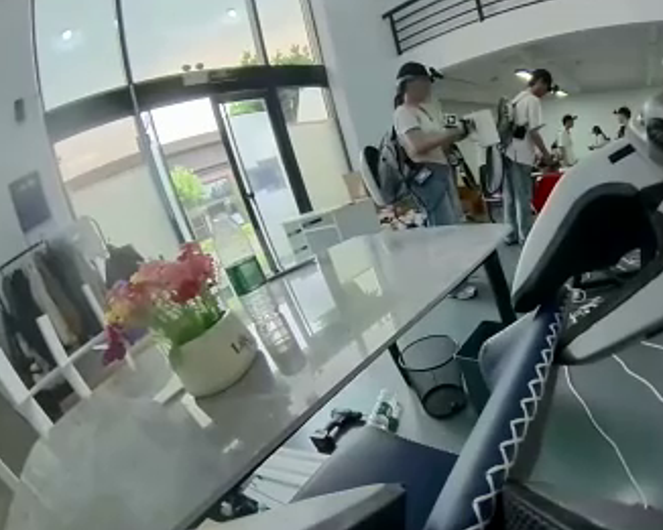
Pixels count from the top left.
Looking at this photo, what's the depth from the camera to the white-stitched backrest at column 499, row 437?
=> 0.09 meters
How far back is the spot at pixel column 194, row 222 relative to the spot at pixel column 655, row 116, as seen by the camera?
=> 3.61 meters
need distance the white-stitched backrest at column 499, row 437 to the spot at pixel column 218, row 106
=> 4.42 meters
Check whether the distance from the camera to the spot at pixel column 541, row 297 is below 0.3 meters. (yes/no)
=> yes
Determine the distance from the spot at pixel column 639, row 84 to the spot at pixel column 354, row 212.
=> 5.44 meters
